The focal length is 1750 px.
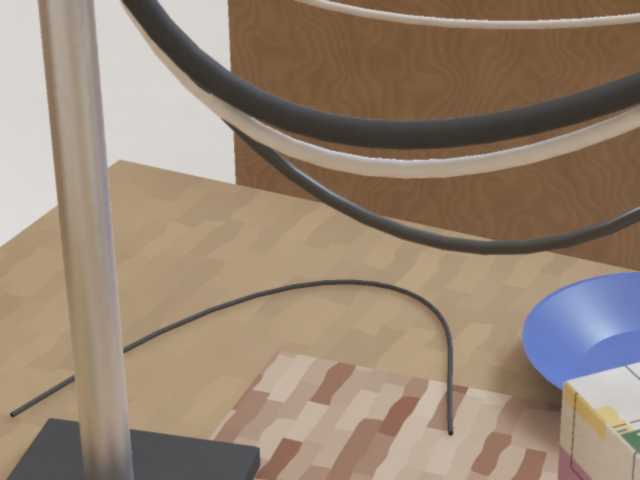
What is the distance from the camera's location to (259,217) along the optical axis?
3.781ft

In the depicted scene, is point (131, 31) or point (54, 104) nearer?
point (54, 104)

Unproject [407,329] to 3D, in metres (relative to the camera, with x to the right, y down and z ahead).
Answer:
(0.051, 0.053, 1.025)

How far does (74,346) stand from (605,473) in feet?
0.900

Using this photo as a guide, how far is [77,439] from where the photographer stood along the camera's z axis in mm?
904

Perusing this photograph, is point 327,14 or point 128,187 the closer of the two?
point 128,187

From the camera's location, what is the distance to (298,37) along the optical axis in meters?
1.340

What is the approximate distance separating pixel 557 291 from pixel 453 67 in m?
0.320

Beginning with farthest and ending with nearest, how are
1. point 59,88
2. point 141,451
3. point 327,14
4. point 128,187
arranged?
1. point 327,14
2. point 128,187
3. point 141,451
4. point 59,88

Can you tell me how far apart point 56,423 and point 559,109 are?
1.164 feet

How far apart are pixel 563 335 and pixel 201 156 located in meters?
1.815

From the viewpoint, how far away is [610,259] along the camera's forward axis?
1299mm

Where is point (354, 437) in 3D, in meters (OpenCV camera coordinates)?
(0.018, 0.105, 0.928)

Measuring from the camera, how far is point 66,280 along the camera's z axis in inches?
31.24

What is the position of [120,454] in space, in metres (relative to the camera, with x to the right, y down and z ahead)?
(-0.095, 0.103, 0.836)

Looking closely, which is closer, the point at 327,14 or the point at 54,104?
the point at 54,104

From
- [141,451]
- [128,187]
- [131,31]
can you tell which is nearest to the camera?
[141,451]

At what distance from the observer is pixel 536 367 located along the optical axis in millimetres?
942

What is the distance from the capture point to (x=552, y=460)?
2.974ft

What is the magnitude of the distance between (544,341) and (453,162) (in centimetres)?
27.9

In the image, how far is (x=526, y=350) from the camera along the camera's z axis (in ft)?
3.140

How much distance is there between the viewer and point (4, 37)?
127.13 inches

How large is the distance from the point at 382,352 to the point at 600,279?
0.450 feet
